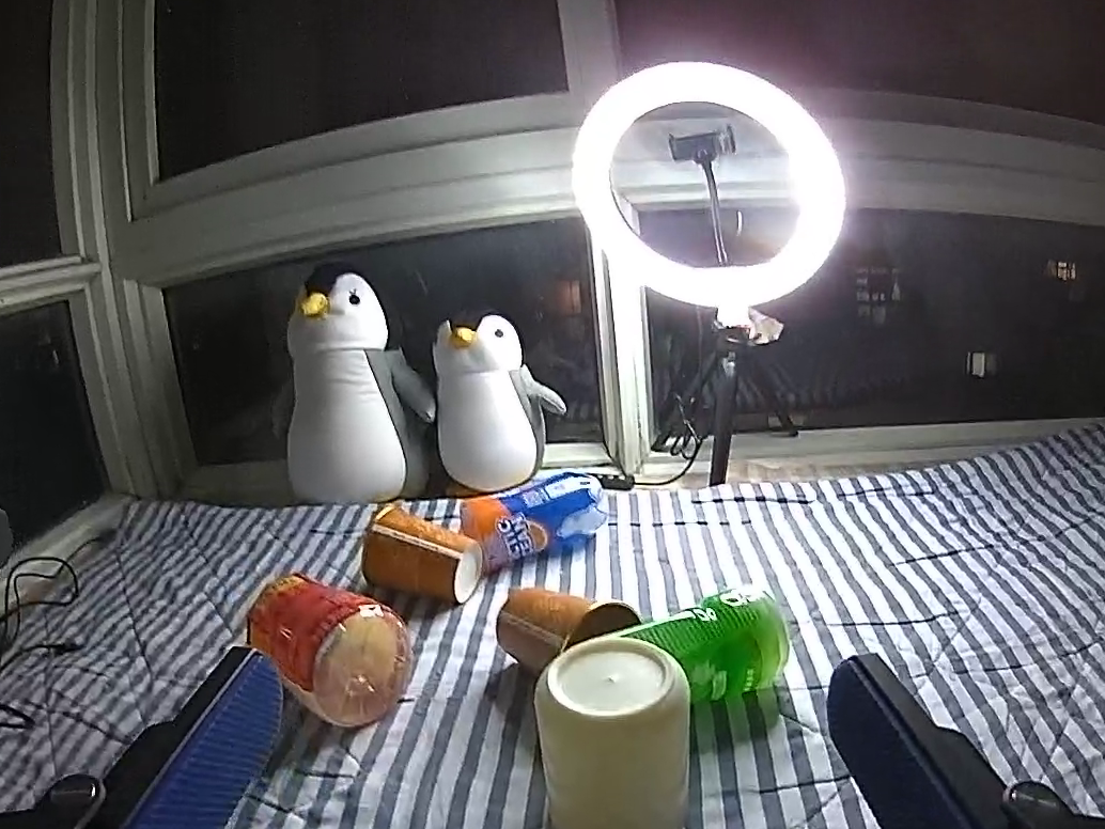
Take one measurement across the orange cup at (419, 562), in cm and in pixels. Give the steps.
Real span ≈ 6.7 cm
Edge pixels: (406, 595), (436, 523)
Span in the image = sqrt((436 - 406)^2 + (595 - 523)^2) = 78 px
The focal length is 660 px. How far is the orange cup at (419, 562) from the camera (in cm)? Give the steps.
Depth = focal length * real span / span in the image = 660 * 6.7 / 78 = 56.7 cm
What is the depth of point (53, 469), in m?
0.78
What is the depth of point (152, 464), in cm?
92.6
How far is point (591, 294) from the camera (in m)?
0.82
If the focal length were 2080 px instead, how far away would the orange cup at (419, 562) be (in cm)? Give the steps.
Depth = focal length * real span / span in the image = 2080 * 6.7 / 78 = 178.7 cm
